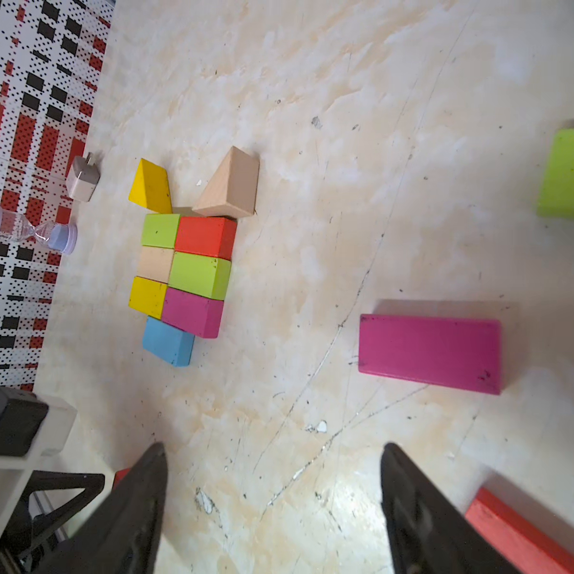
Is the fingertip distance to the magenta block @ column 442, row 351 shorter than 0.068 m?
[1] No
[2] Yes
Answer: 1
